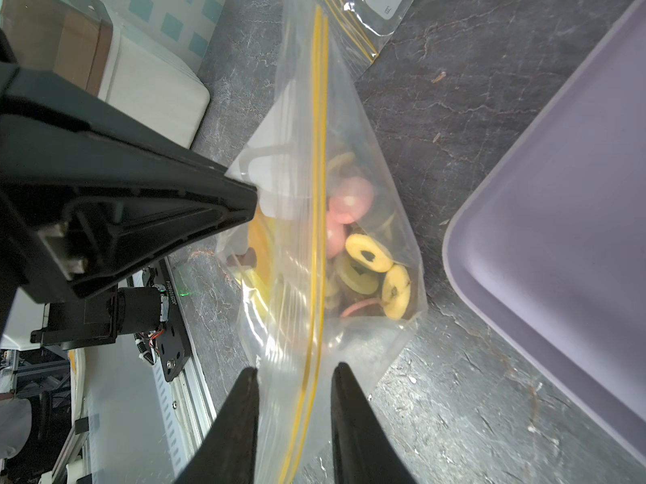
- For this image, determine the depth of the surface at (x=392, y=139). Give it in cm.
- 21.0 cm
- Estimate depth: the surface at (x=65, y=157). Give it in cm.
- 6.7 cm
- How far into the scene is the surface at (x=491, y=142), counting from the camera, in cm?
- 17.3 cm
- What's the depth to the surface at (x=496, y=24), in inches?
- 7.0 in
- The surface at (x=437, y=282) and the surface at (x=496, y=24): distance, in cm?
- 15.2 cm
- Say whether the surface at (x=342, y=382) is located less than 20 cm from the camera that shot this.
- yep
